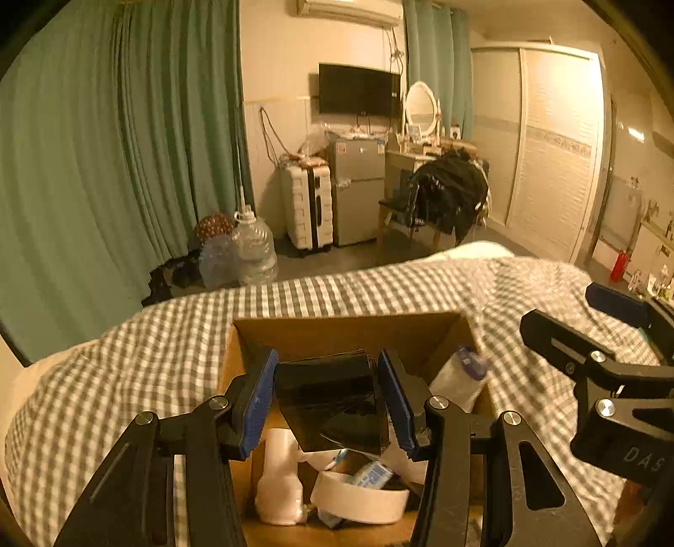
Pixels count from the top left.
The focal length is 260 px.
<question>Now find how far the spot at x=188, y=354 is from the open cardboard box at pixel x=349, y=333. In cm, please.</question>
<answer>21.5 centimeters</answer>
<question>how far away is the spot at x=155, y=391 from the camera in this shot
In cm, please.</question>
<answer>24.4 centimeters</answer>
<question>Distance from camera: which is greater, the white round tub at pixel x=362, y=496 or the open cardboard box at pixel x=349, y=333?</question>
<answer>The open cardboard box</answer>
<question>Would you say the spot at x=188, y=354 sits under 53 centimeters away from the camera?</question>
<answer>Yes</answer>
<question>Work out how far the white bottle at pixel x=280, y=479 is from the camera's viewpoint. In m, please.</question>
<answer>0.183 meters</answer>
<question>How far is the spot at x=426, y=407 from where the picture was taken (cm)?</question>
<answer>7.5 centimeters</answer>
